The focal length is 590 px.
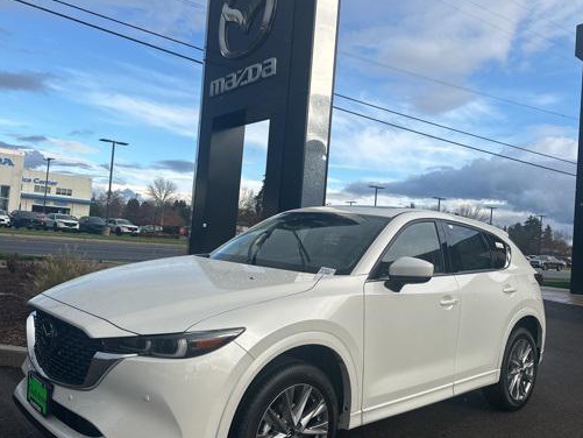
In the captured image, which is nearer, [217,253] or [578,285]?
[217,253]

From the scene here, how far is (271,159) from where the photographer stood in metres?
11.5

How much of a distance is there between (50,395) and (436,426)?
295 cm

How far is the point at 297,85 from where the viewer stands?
11045 mm

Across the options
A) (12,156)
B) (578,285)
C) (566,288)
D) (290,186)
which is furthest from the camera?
(12,156)

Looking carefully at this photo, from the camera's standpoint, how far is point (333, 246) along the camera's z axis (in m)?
4.18

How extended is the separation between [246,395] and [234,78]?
35.6 feet

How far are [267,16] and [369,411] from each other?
9.98m

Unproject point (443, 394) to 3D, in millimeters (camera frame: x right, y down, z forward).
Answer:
(1112, 1277, 4260)

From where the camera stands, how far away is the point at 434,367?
13.7 ft

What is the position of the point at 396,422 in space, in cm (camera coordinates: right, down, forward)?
(84, 163, 471)

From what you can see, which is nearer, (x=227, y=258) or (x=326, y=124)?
(x=227, y=258)

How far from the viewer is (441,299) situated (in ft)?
13.9

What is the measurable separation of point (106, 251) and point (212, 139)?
1399 cm

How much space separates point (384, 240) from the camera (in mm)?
4058

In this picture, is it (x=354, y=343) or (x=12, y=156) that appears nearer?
(x=354, y=343)

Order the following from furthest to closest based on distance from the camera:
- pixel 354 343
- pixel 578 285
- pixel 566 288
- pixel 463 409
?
pixel 566 288 > pixel 578 285 > pixel 463 409 > pixel 354 343

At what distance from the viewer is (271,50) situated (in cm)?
1182

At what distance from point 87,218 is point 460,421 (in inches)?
1994

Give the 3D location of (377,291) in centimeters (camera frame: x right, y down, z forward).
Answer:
(55, 47, 376)

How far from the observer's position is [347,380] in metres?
3.54

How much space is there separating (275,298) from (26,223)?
162 ft

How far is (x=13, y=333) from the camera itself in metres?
6.30
